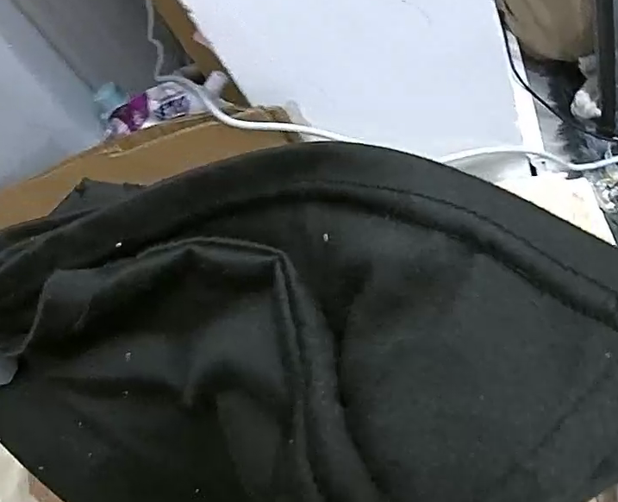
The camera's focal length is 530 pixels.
Quick one: the spot at pixel (345,71) nearer the lens than the spot at pixel (39,23)?
=> Yes
In terms of distance to the camera, which is greater: the spot at pixel (602,435) or the spot at pixel (317,79)? Use a full sentence.
=> In terms of distance to the camera, between the spot at pixel (602,435) and the spot at pixel (317,79) the larger belongs to the spot at pixel (317,79).
What distance separates the spot at pixel (470,42) from the camera? Use a full sentence.
=> The distance from the camera to the spot at pixel (470,42) is 40.1 cm.
